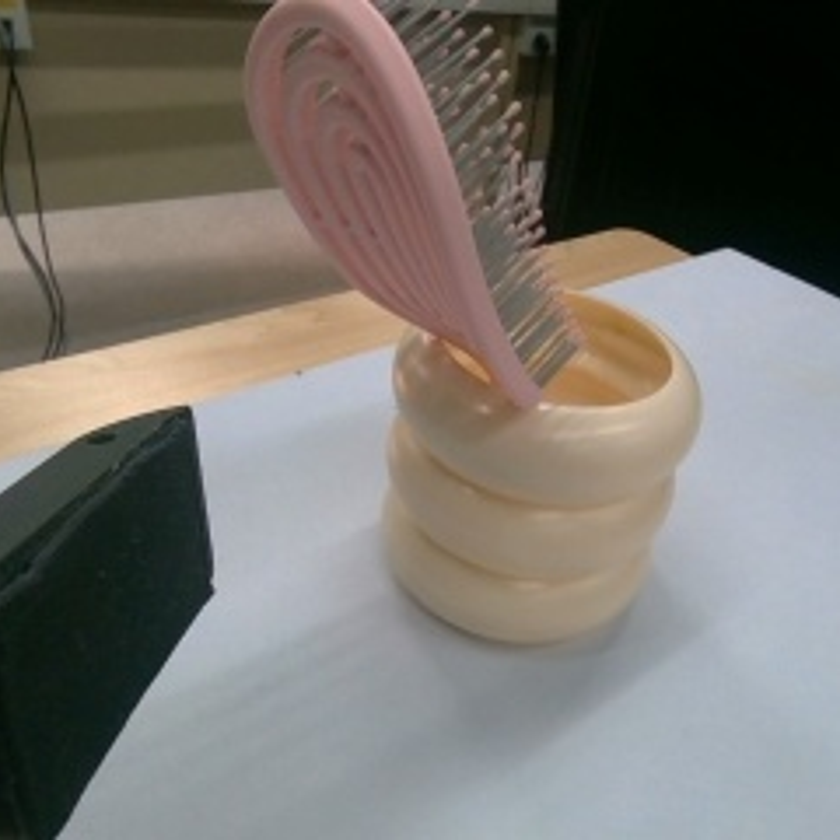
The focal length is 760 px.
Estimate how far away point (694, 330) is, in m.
0.497
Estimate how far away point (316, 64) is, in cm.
14.9
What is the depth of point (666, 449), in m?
0.232
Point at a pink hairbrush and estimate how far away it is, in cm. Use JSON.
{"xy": [383, 127], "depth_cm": 14.5}
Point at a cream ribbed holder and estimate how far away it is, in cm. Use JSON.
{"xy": [533, 488], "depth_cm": 22.4}
